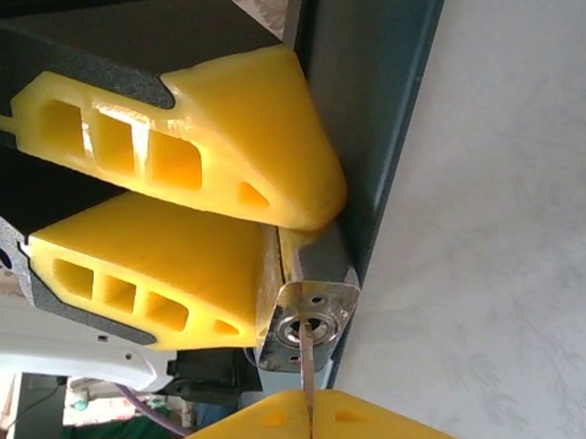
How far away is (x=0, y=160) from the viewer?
0.125 metres

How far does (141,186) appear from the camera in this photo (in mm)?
99

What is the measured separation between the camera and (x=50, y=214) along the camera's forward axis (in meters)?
0.126

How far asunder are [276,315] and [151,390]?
15.99 inches

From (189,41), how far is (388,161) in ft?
0.146

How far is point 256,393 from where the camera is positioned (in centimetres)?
50.5

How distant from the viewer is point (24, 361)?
0.407 metres

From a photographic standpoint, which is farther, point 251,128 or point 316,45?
point 316,45

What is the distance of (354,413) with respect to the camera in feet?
0.262

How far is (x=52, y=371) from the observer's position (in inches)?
16.87

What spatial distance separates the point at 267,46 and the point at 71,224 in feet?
0.207

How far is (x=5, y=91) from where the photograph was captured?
0.096m

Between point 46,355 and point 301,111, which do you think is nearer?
point 301,111

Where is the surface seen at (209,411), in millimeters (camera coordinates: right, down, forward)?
(-140, 323, 865)

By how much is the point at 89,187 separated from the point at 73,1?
0.046 metres

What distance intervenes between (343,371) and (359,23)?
0.256 ft

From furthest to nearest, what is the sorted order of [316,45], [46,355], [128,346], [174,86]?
[128,346] → [46,355] → [316,45] → [174,86]

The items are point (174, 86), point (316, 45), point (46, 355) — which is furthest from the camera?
point (46, 355)

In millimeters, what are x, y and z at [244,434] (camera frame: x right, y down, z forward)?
(-7, 31, 74)

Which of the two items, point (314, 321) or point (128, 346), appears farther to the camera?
point (128, 346)

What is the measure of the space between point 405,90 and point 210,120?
1.30 inches

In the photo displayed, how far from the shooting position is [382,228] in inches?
3.81

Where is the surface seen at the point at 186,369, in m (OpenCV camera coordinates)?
(-0.094, 0.134, 0.460)
